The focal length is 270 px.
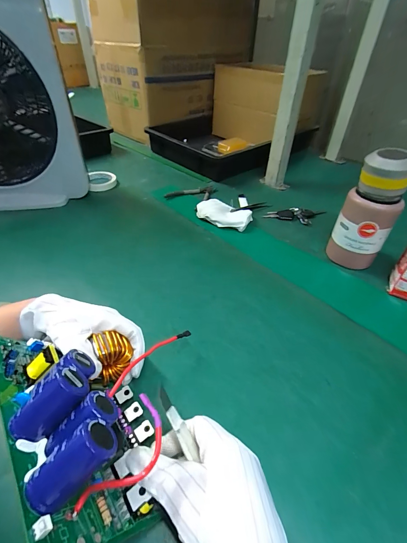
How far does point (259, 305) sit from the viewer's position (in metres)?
0.452

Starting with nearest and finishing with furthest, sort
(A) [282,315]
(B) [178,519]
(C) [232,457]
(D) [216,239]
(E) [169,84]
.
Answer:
(B) [178,519] < (C) [232,457] < (A) [282,315] < (D) [216,239] < (E) [169,84]

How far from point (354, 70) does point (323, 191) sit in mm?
355

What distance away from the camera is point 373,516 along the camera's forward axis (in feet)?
0.844

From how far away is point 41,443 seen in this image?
205mm

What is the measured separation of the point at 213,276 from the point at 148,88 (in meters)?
0.747

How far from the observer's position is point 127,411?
11.98 inches

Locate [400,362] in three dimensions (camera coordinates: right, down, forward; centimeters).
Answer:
(27.2, 12.5, 37.9)

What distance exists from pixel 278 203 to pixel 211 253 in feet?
0.989

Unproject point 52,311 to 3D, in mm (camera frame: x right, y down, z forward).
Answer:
(-178, 47, 323)

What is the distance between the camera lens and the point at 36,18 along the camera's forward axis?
0.451 m

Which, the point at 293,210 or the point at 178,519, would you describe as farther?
the point at 293,210

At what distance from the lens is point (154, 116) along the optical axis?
38.79 inches

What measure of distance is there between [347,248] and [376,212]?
0.264 feet

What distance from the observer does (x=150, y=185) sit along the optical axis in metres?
0.771

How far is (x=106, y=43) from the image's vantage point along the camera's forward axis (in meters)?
0.888

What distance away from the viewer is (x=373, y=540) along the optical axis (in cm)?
24.4

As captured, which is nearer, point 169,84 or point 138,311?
point 138,311

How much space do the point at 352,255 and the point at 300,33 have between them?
1.564 feet

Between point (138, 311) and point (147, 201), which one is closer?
point (138, 311)

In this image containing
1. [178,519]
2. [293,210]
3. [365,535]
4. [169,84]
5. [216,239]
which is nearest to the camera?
[178,519]

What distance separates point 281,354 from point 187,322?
14.4cm

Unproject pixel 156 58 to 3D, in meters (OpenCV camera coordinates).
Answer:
(-0.148, -0.675, 0.869)
